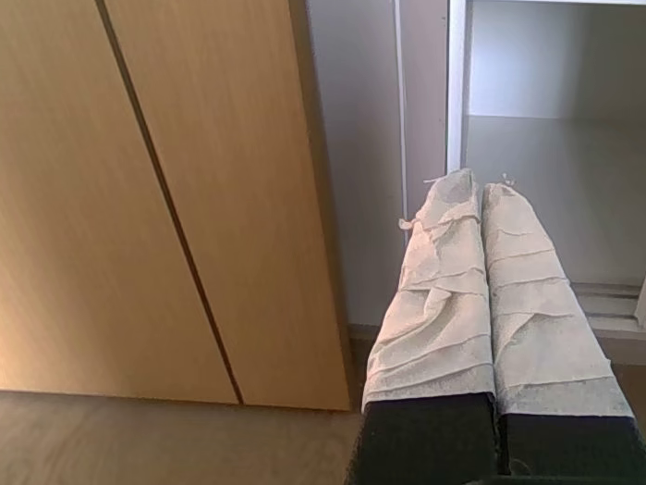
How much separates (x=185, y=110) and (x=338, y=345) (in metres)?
0.327

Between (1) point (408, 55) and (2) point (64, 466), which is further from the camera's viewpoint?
(2) point (64, 466)

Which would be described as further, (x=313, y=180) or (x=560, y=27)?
(x=560, y=27)

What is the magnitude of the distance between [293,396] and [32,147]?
45.5cm

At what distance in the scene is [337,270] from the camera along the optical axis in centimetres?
63.6

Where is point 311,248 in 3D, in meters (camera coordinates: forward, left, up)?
(0.585, 0.009, -0.006)

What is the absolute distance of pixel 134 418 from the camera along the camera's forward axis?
91.8 cm

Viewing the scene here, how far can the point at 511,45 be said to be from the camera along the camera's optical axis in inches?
42.94

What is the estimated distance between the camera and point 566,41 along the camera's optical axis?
1.055m

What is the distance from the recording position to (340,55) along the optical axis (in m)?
0.578

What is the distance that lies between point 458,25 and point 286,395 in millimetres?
528

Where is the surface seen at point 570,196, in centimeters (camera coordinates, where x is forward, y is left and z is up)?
(103.0, -44.9, 8.2)

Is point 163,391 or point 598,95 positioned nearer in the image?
point 163,391

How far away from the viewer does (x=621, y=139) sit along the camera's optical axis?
1112 millimetres

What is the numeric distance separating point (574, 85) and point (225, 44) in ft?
2.917

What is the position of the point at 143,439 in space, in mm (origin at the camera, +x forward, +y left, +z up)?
(890, 245, -274)

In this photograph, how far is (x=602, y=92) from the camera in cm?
111.5

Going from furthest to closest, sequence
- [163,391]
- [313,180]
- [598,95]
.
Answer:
[598,95]
[163,391]
[313,180]

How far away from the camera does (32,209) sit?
59.2 centimetres

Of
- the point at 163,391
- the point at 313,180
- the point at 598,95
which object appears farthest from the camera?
the point at 598,95

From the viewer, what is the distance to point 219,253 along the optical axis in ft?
1.983

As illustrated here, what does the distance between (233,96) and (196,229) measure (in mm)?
149

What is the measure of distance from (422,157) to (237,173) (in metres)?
0.217
